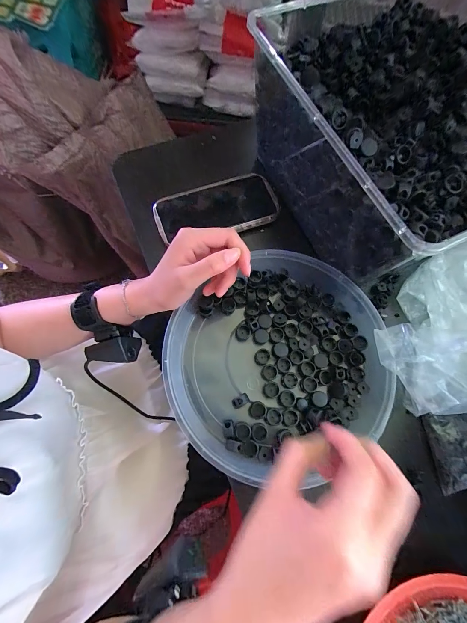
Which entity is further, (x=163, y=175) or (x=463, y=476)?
(x=163, y=175)

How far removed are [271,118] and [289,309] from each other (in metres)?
0.230

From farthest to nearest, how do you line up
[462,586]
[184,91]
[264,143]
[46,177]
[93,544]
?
1. [184,91]
2. [46,177]
3. [264,143]
4. [93,544]
5. [462,586]

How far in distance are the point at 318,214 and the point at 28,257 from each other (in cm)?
88.6

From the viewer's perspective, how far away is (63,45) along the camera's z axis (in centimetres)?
62.7

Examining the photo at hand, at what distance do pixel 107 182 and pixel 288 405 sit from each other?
0.569 meters

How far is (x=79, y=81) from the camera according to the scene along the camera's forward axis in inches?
21.40

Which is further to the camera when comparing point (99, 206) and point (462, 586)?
point (99, 206)

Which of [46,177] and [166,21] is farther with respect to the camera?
[166,21]

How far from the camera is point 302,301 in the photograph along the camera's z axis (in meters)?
0.312

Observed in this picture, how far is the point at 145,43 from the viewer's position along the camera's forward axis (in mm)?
644

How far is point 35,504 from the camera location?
208mm

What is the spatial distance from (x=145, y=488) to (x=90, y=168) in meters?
0.573

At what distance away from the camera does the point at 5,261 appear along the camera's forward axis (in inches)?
38.62

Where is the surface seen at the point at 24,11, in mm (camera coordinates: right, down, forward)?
(-469, -673, 591)

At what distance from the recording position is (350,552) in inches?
5.06

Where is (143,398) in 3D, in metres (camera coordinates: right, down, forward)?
(-0.155, 0.149, 0.453)

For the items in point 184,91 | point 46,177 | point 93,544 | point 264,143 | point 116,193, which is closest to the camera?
point 93,544

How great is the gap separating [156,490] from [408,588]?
29.9 centimetres

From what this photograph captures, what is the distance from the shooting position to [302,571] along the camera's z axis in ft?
0.446

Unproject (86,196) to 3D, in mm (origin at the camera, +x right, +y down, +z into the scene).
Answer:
(-316, -247, 565)

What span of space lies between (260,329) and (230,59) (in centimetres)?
77.2

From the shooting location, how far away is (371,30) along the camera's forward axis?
0.317 m
